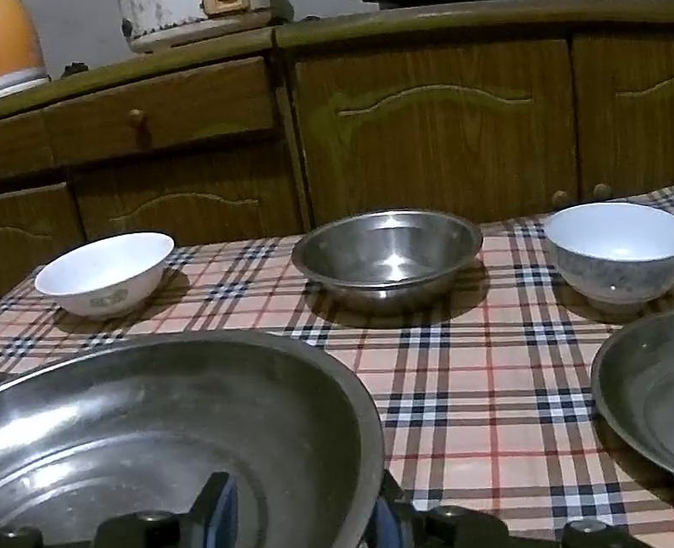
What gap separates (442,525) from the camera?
9.5cm

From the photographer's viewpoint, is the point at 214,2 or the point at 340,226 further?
the point at 214,2

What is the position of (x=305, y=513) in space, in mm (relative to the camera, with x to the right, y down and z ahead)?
(-7, 60, 149)

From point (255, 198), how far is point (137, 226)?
0.698ft

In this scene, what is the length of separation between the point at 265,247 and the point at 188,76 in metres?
0.292

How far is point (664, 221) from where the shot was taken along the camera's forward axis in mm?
510

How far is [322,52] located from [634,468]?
669 mm

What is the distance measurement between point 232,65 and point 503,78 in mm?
362

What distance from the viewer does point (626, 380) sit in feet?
1.260

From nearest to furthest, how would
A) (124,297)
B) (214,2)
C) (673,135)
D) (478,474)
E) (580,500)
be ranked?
(580,500)
(478,474)
(124,297)
(673,135)
(214,2)

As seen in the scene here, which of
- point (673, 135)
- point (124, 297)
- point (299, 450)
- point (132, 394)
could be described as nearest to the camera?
point (299, 450)

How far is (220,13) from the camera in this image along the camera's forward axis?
990 millimetres

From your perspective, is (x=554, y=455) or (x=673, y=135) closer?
(x=554, y=455)

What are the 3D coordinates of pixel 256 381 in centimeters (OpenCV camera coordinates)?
(-2.5, 3.4, 19.6)

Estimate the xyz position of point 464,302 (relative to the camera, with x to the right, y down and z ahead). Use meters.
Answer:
(0.113, 0.024, 0.551)

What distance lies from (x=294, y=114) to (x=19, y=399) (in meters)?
0.709

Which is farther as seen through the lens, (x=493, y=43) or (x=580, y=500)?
(x=493, y=43)

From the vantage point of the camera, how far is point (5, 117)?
938mm

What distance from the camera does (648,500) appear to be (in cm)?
29.8

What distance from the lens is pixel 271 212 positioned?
92.9 cm

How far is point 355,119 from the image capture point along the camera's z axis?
2.775ft

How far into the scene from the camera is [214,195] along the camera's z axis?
935mm

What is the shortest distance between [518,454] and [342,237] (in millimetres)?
320
